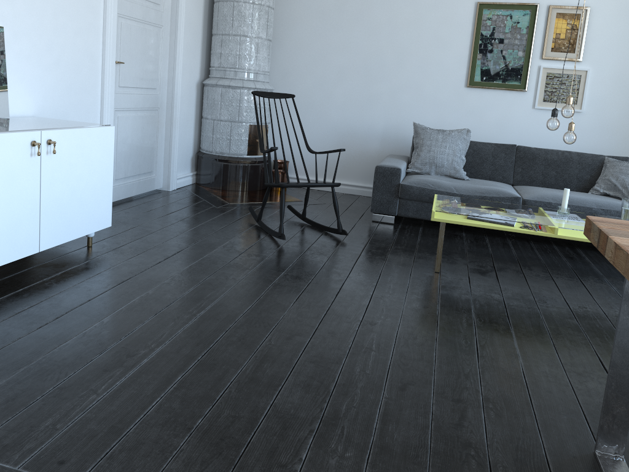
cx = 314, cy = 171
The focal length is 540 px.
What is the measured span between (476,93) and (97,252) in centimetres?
380

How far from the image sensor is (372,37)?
5503 millimetres

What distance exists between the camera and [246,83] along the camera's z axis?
5235 millimetres

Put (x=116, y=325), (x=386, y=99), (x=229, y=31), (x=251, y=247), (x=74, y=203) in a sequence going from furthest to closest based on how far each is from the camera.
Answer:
(x=386, y=99), (x=229, y=31), (x=251, y=247), (x=74, y=203), (x=116, y=325)

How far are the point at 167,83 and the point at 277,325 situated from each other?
3.17 metres

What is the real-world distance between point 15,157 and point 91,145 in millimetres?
547

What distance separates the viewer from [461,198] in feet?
35.7

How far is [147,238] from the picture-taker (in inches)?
138

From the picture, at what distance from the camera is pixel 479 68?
17.4 ft

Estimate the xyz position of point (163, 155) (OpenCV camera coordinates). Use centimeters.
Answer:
(-140, -15, 503)

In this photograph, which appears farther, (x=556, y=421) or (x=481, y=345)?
(x=481, y=345)

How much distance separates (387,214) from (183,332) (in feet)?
8.40

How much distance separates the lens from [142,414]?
1.68 metres

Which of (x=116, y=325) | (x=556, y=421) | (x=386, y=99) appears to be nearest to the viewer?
(x=556, y=421)

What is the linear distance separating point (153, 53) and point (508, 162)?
330 centimetres

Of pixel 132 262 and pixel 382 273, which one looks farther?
pixel 382 273

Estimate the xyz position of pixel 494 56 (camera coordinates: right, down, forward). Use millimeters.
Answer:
(1748, -1111, 5243)

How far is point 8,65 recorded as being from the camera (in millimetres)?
3090

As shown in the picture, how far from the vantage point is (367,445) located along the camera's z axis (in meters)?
1.62

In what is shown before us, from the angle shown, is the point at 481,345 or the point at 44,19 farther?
the point at 44,19

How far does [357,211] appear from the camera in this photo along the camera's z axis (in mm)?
4909

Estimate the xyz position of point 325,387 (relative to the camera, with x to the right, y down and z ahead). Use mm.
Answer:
(40, 769, 1926)

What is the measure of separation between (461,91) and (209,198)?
2659 mm
